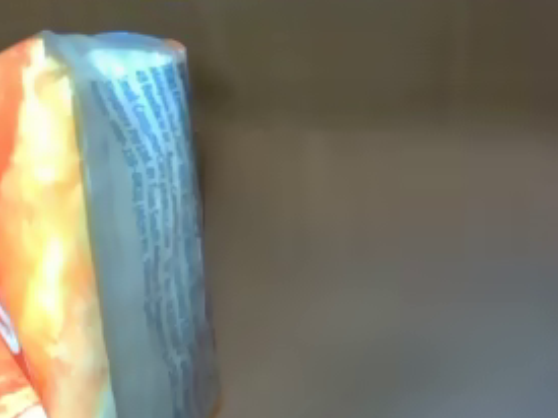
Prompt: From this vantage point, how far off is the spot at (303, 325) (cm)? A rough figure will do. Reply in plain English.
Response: Its depth is about 42 centimeters.

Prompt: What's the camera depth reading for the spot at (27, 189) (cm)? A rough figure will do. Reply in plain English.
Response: Depth: 7 centimeters.

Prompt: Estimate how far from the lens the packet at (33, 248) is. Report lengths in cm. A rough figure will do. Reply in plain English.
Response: Roughly 7 centimeters.

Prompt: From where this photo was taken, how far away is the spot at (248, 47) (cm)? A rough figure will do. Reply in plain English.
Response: It's roughly 44 centimeters from the lens.

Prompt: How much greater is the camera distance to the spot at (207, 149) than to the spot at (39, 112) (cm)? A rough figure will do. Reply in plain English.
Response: Close to 43 centimeters.

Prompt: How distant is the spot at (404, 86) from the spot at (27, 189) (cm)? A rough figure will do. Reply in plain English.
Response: Approximately 39 centimeters.

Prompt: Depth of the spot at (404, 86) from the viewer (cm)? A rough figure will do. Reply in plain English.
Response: 44 centimeters or so.

